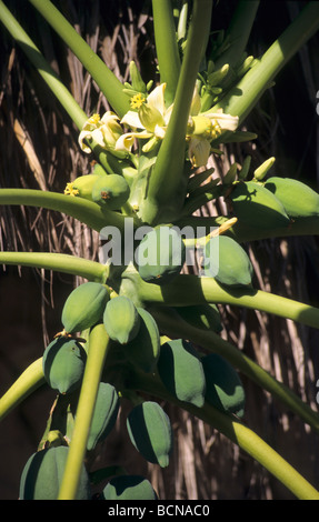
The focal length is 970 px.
Compared to 0.1 ft, is the papaya flower at (206,130) wider?
Options: Yes | No
Answer: Yes
